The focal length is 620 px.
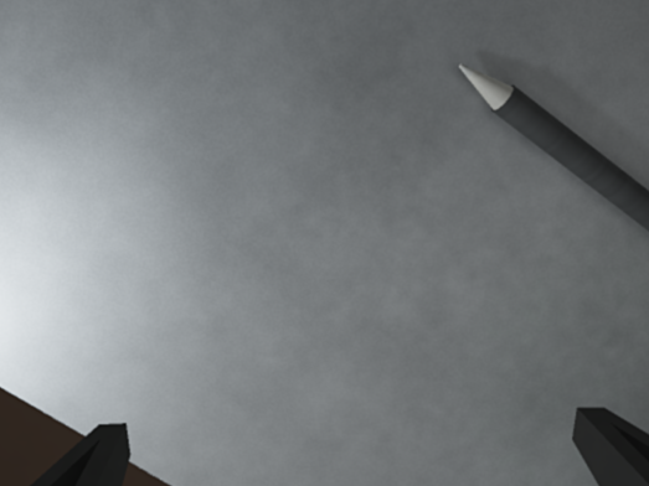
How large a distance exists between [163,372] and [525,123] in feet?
0.488

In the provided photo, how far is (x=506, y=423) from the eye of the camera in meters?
0.232

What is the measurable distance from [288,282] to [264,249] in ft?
0.046

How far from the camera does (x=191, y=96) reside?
19.0 centimetres

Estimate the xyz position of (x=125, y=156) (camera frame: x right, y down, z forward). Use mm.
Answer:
(-64, -28, 196)

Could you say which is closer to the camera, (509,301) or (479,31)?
(479,31)

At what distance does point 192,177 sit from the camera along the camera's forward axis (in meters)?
0.199

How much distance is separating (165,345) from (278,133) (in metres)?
0.087

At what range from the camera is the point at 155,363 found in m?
0.222

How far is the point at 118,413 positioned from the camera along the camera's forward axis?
22.9 centimetres

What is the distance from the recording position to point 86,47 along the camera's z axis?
7.26 inches

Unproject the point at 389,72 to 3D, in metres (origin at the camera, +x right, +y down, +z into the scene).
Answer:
(0.019, -0.052, 0.188)

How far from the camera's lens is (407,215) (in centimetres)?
20.4

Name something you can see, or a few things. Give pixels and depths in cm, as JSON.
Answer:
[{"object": "pen", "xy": [586, 163], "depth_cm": 18.9}]

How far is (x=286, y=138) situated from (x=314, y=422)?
0.106 metres

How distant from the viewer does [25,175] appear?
198 millimetres

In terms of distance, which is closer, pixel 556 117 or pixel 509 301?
pixel 556 117
